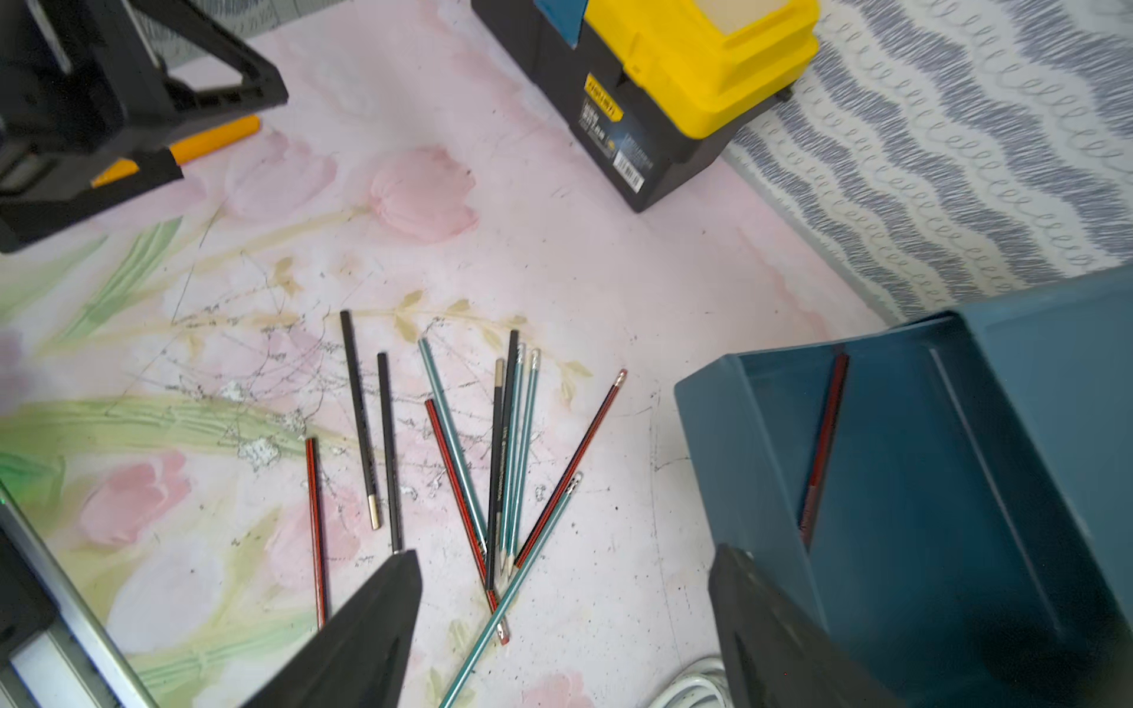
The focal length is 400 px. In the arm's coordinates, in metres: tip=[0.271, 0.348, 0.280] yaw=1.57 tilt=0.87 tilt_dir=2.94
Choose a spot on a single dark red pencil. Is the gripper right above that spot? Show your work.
Single dark red pencil: pixel (825, 442)
Where the gripper would land: (491, 533)
Gap right in the picture ~ 0.187 m
Gap up in the picture ~ 0.052 m
Picture right, in the arm's axes = (cos(yaw), sin(yaw)) = (cos(1.57), sin(1.57)) = (0.001, 1.000)
Picture up, in the arm's axes = (-sin(yaw), cos(yaw)) = (-1.000, 0.001)
Move = gap right * picture right + gap up * picture up = 0.187 * (0.001, 1.000) + 0.052 * (-1.000, 0.001) = (-0.052, 0.187) m
New position = tip + move = (0.271, 0.348) + (-0.052, 0.187) = (0.219, 0.535) m
Distance to move = sqrt((-0.052)**2 + 0.187**2) = 0.194 m
Lined up (within 0.02 m)? 0.194 >= 0.02, so no
